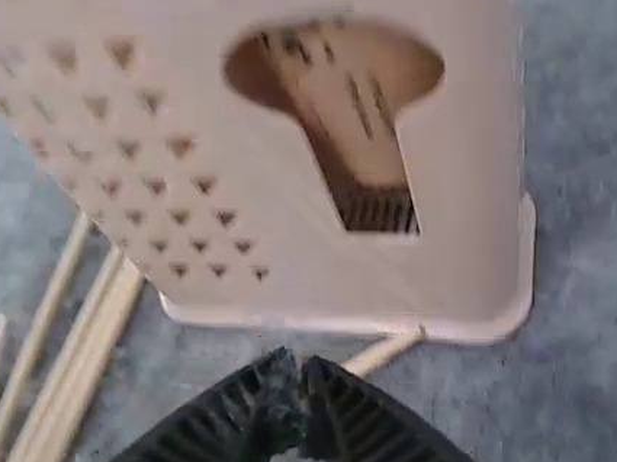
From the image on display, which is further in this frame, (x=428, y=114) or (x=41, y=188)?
(x=41, y=188)

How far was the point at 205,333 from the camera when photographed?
24.6 centimetres

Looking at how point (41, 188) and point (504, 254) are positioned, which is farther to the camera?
point (41, 188)

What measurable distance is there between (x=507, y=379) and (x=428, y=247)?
0.047 metres

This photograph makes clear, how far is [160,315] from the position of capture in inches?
10.15

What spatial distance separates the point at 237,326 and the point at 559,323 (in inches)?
4.40

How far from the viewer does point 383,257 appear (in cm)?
20.7

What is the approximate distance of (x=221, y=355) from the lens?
0.780ft

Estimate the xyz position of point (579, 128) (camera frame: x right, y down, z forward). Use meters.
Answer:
(0.102, -0.038, 0.247)

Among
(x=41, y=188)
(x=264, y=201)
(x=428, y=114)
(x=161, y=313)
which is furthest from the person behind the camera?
(x=41, y=188)

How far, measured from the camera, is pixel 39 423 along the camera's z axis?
0.806 feet

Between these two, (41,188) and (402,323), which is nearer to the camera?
(402,323)

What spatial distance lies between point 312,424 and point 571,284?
0.127 m

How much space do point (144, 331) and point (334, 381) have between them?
15.5 centimetres

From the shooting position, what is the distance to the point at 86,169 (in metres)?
0.192

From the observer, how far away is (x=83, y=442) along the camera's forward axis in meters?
0.236

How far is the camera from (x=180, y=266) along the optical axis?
235 millimetres

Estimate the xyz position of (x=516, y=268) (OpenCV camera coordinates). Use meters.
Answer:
(0.067, 0.012, 0.212)

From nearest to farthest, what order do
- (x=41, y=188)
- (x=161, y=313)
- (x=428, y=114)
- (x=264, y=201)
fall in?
1. (x=428, y=114)
2. (x=264, y=201)
3. (x=161, y=313)
4. (x=41, y=188)

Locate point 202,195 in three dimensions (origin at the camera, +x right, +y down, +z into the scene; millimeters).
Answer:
(-31, -10, 194)

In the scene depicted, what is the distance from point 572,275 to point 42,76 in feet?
0.544

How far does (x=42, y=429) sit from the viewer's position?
0.243 meters

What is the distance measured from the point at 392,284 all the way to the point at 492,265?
1.28 inches
